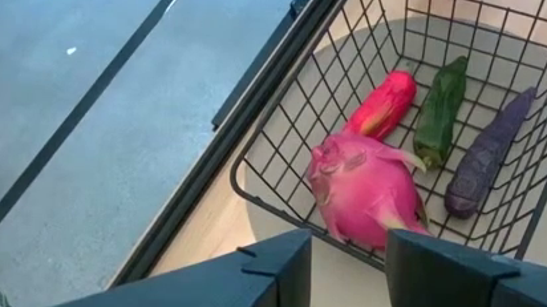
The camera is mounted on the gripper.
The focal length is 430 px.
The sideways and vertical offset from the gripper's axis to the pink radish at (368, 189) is 0.035 metres right and 0.076 metres down.
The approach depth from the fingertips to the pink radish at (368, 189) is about 0.232 metres.
